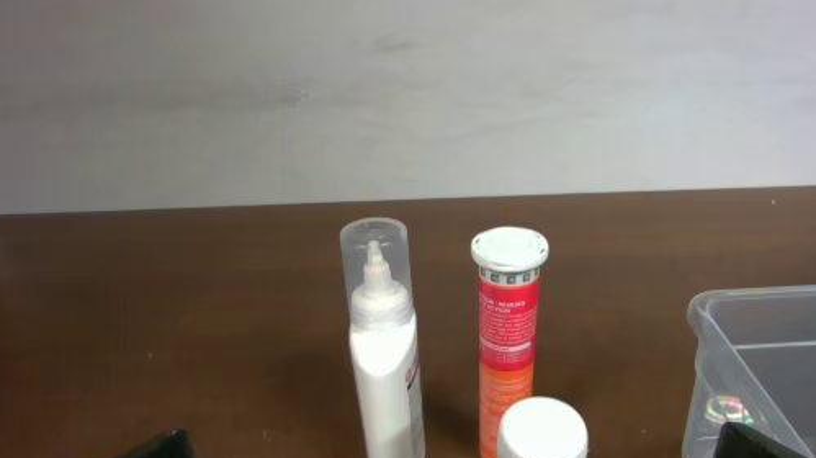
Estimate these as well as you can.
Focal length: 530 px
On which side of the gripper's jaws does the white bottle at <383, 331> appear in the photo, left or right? left
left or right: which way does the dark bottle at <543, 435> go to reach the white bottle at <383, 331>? left
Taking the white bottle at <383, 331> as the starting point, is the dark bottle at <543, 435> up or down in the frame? down
